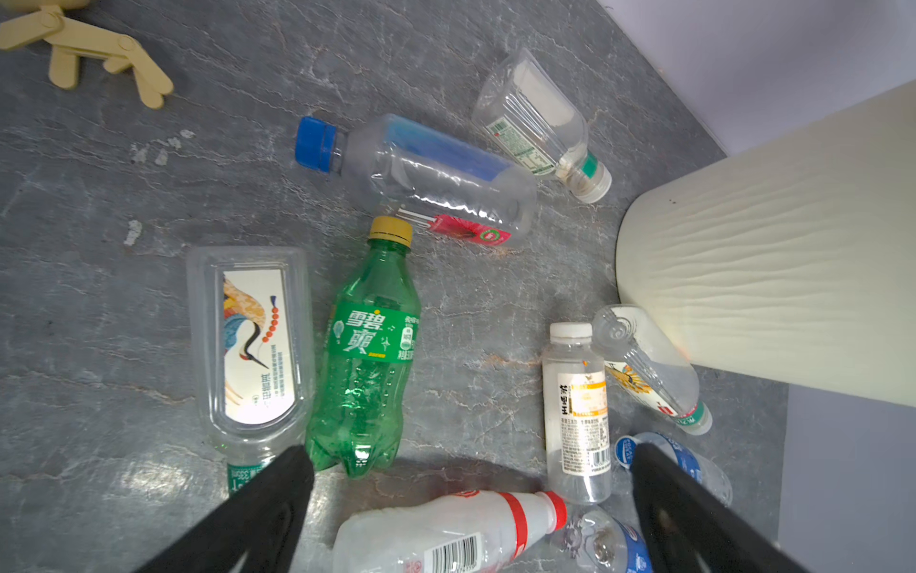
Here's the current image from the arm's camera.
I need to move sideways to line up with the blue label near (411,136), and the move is 3.2 cm to the left.
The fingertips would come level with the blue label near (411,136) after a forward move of 17.8 cm.
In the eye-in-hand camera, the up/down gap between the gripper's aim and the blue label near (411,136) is 7.2 cm up.
